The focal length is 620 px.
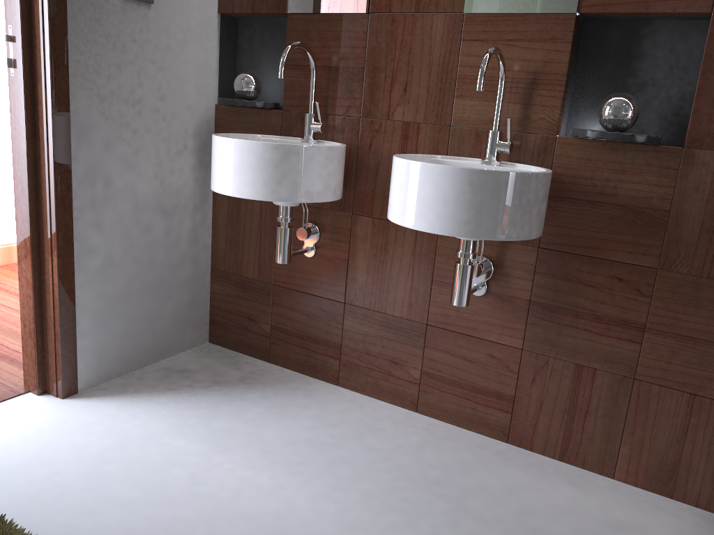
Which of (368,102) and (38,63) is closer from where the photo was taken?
(38,63)

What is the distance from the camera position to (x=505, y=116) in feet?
5.82

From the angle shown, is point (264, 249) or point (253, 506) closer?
point (253, 506)

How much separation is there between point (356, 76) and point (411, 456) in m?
1.20

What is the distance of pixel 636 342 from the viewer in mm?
1699

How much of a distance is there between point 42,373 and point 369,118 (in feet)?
4.38

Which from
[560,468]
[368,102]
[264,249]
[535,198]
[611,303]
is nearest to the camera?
[535,198]

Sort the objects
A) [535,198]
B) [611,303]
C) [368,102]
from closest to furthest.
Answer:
1. [535,198]
2. [611,303]
3. [368,102]

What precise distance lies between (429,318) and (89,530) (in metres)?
1.12

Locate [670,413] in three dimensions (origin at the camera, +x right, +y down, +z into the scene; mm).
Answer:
(855, 398, 1686)

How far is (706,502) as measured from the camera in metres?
1.68

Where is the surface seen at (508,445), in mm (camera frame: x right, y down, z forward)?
(475, 558, 1936)

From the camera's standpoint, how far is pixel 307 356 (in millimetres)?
2293

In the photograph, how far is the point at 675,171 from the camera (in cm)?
158

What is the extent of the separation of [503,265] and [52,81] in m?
1.40

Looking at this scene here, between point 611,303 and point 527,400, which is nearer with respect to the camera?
point 611,303

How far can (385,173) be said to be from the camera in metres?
2.00

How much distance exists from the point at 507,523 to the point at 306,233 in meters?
1.10

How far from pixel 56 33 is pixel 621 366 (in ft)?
6.01

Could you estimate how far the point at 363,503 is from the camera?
1589mm

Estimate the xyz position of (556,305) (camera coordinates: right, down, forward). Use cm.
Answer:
(58, 11, 179)

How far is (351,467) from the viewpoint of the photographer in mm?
1746

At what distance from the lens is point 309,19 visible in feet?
6.70
